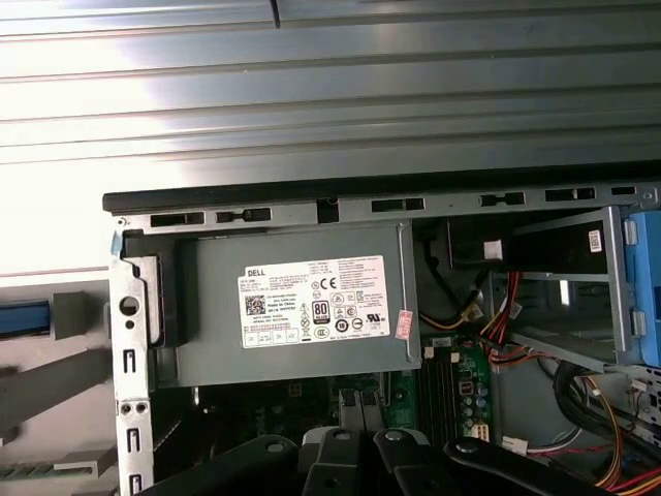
How far from the camera would you say the surface at (178, 409) is, in centimeters?
Answer: About 26.5 centimetres.
Distance of the small grey block located at (68, 311) relative to the surface at (36, 62), in centimeters?
Answer: About 23.4 centimetres.
Give me the depth of the small grey block located at (68, 311). (Unit: centimeters)
Answer: About 33.9 centimetres.
